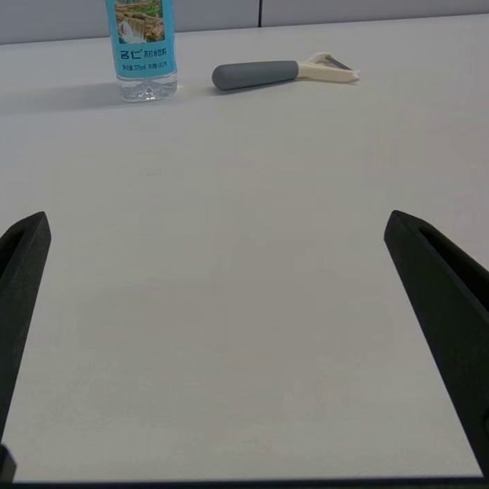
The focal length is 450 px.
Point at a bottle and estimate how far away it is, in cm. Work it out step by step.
Position in the image: (138, 52)
Endpoints: (112, 47), (173, 43)
Apparent span = sqrt((173 - 112)^2 + (47 - 43)^2) = 61 px
Real span: about 5.5 cm
Distance from the camera = focal length * real span / apparent span = 450 * 5.5 / 61 = 40.6 cm
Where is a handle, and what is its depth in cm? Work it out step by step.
Position in the image: (234, 76)
Endpoints: (212, 78), (298, 70)
Apparent span = sqrt((298 - 212)^2 + (78 - 70)^2) = 86 px
Real span: about 8.7 cm
Distance from the camera = focal length * real span / apparent span = 450 * 8.7 / 86 = 45.5 cm
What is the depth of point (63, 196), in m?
0.32
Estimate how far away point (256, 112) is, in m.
0.40
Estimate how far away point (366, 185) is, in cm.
30.5
